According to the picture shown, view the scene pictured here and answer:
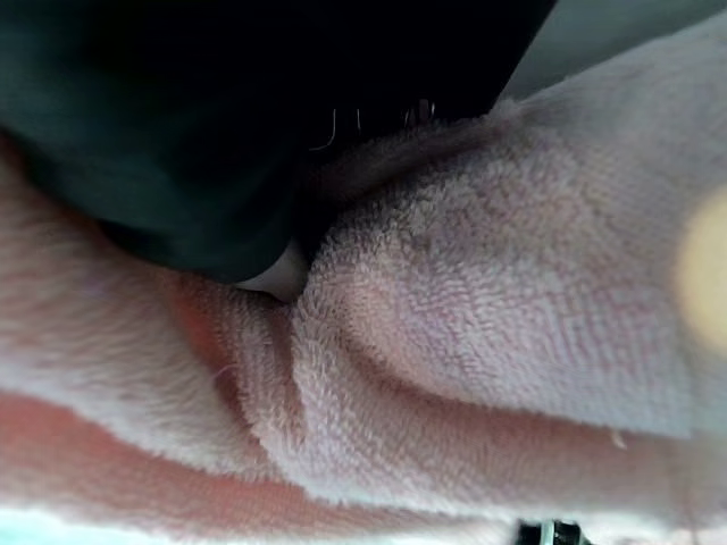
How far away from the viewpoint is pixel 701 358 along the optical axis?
0.09 m

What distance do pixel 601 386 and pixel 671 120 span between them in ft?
0.24

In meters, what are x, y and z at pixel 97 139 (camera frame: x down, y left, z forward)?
(-0.024, 0.040, 0.058)

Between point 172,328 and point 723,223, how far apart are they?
14.3 centimetres

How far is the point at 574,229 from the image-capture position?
0.320ft

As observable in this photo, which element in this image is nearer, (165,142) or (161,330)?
(165,142)

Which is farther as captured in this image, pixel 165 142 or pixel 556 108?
pixel 556 108

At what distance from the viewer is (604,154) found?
9.8cm

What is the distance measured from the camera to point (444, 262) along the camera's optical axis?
98mm

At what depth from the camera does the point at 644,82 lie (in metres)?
0.10

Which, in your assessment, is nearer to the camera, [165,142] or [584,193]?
[165,142]

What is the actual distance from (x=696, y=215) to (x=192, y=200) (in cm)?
12.1

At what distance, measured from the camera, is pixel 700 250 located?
89mm

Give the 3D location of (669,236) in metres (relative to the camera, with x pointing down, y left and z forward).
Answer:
(-0.013, -0.083, 0.092)

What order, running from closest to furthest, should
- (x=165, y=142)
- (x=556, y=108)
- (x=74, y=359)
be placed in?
1. (x=165, y=142)
2. (x=74, y=359)
3. (x=556, y=108)

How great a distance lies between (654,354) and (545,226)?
4.2cm

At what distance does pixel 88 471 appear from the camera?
10.6 centimetres

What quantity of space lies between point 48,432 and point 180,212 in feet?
0.27

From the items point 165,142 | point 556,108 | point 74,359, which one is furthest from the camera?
point 556,108

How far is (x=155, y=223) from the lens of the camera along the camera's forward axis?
7.5cm

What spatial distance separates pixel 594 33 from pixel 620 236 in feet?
0.25

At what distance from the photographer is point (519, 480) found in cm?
10.1

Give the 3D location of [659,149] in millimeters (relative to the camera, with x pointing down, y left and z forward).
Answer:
(-37, -83, 95)
